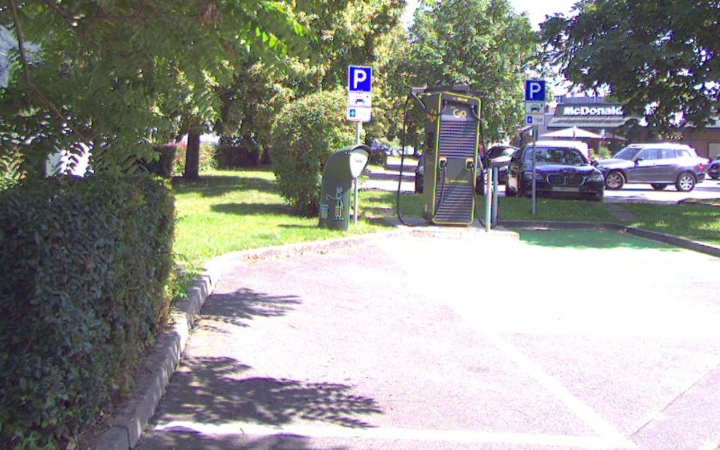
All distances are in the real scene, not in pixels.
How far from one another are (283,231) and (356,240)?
1.32 meters

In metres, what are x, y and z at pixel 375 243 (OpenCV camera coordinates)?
(0.20, 0.25, 11.04)

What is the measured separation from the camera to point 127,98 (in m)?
6.31

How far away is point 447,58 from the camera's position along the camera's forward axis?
3200cm

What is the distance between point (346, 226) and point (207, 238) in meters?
3.18

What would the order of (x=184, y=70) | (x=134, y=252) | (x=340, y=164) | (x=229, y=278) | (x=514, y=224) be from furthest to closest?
(x=514, y=224), (x=340, y=164), (x=229, y=278), (x=184, y=70), (x=134, y=252)

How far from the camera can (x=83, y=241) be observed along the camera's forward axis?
3.15m

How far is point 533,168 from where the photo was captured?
705 inches

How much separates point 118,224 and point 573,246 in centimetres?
971

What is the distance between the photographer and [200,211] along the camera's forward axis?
11.6 meters

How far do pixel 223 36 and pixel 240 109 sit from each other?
11.8m

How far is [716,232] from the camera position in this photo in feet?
42.7

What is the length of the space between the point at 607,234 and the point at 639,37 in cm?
476

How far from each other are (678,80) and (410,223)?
23.5 ft

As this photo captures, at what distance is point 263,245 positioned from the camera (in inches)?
378

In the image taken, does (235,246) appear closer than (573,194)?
Yes

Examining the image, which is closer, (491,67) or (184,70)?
(184,70)

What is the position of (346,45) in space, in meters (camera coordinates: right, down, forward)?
(-0.33, -4.09, 17.31)

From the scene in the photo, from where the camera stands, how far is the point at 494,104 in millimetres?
34616

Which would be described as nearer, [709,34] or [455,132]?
[455,132]

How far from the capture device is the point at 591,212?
15.4 meters

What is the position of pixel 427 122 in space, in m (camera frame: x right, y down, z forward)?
(1.14, -1.73, 12.94)

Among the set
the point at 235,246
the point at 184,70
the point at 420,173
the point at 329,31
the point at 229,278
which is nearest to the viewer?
the point at 184,70
